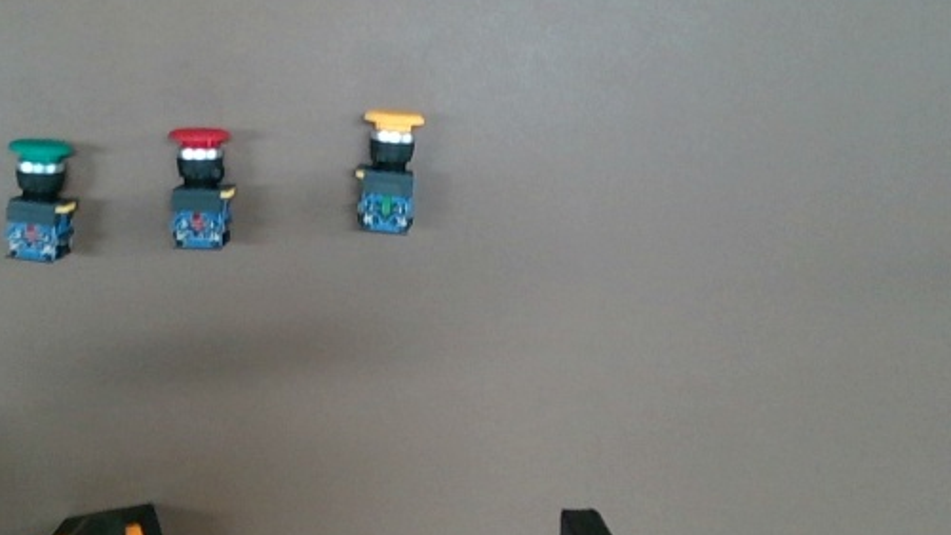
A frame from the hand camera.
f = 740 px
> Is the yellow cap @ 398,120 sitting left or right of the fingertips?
right
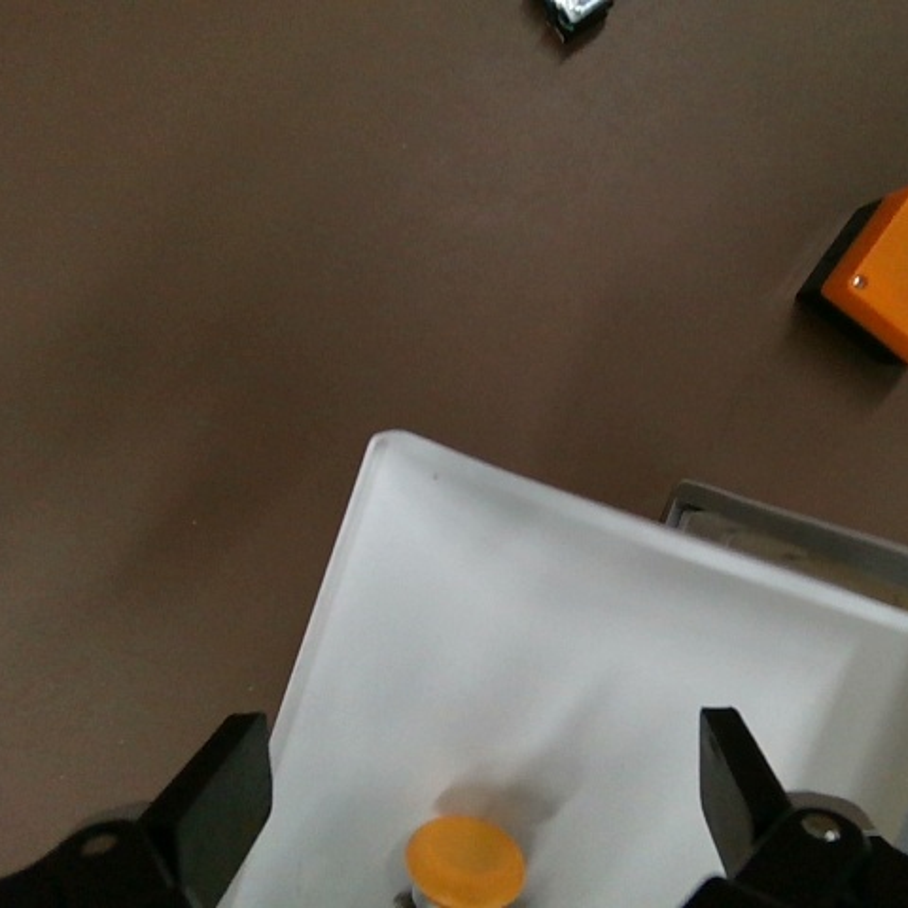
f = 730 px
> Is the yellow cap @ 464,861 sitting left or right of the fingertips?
left
